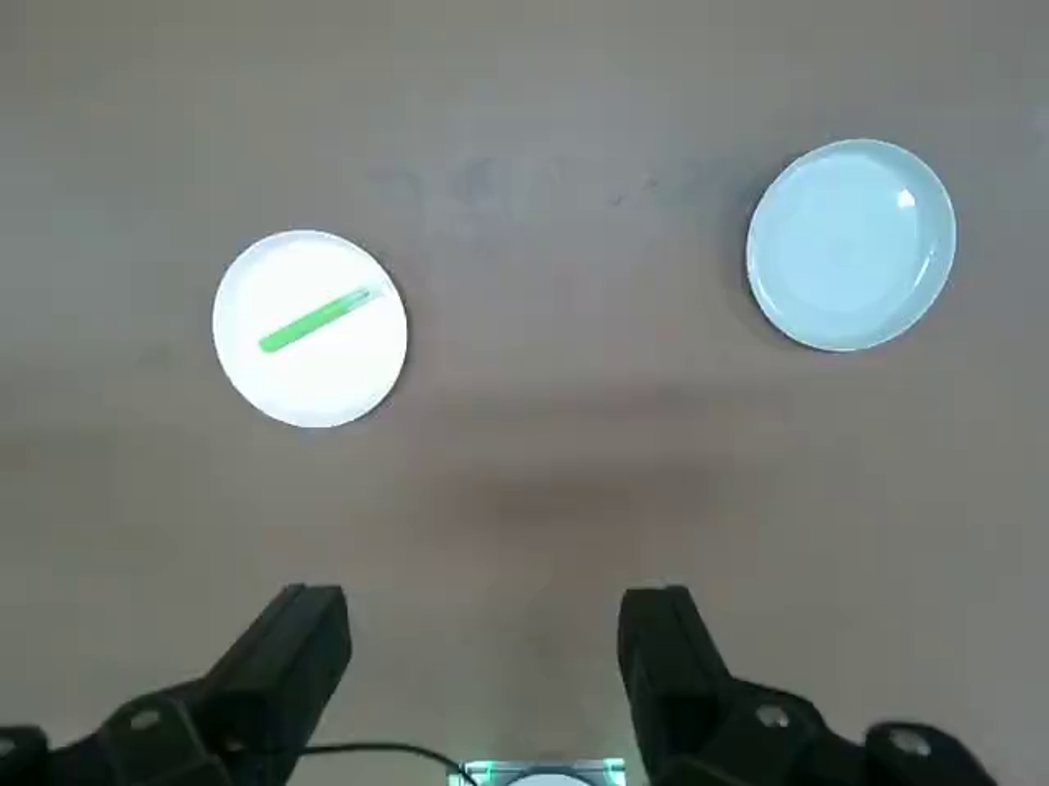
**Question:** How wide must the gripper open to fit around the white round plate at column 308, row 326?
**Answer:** 18.6 cm

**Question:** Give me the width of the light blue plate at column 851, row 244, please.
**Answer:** 18.6 cm

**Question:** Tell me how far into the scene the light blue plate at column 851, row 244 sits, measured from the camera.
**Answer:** 57.3 cm

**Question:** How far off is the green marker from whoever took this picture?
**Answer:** 60.2 cm

